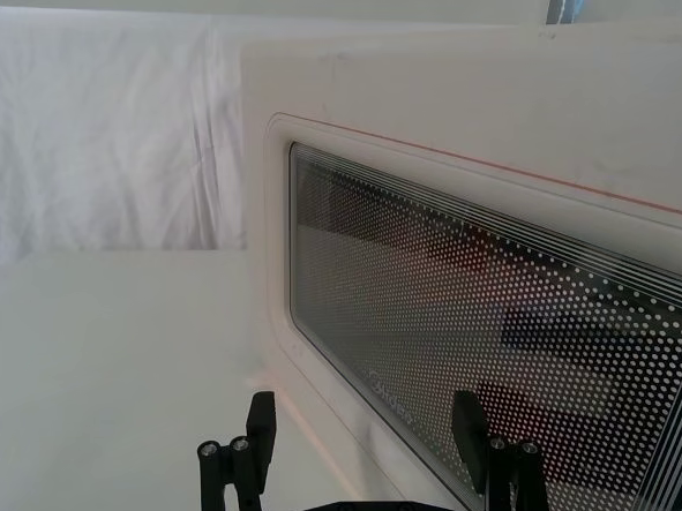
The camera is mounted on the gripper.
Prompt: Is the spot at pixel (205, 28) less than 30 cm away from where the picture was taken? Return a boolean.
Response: false

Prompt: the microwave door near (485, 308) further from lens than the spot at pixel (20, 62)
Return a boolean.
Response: false

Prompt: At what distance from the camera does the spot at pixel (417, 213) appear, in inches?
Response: Looks like 7.8 in.

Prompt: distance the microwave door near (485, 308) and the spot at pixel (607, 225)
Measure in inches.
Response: About 2.5 in apart.

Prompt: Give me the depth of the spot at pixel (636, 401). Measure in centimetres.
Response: About 13.5 cm.

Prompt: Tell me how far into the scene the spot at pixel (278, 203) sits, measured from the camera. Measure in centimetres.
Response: I'd estimate 30.1 cm.

